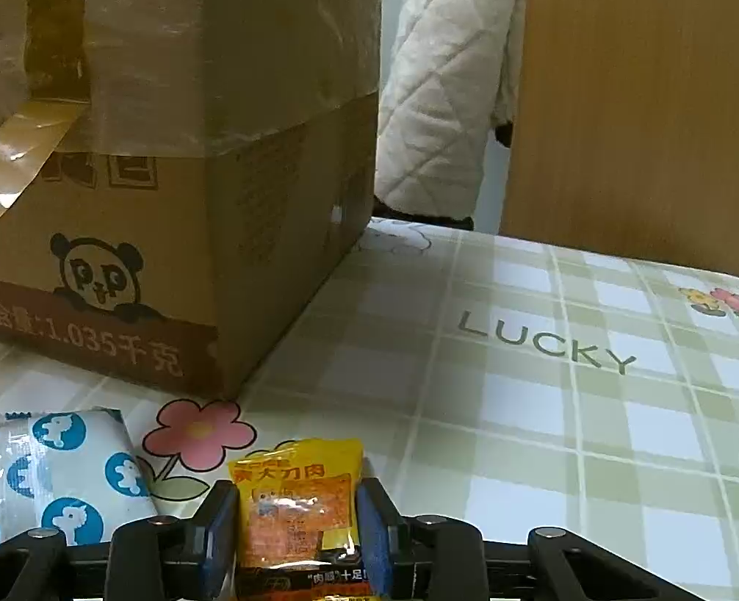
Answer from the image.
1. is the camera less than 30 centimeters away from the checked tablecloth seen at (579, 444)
yes
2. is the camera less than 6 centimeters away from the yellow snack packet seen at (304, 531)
no
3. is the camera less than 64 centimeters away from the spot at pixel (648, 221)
yes
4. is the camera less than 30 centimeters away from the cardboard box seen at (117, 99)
yes
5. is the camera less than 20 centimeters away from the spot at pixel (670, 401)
no
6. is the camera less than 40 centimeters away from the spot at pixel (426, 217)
no
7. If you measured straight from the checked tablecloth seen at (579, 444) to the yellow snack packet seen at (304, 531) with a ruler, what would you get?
13.9 centimeters
